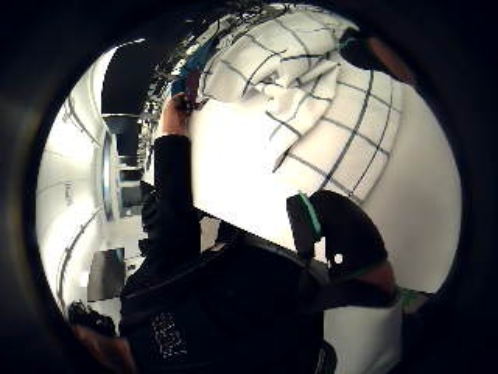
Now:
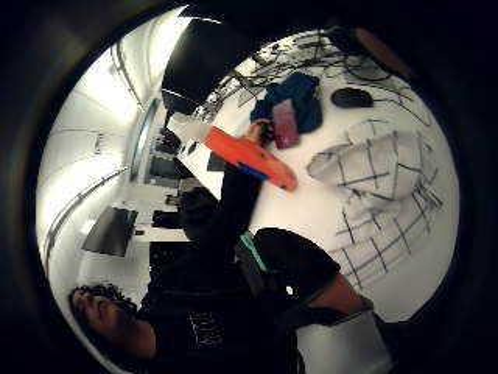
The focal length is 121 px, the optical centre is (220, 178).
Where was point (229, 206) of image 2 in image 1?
[163, 192]
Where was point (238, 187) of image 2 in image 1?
[164, 166]
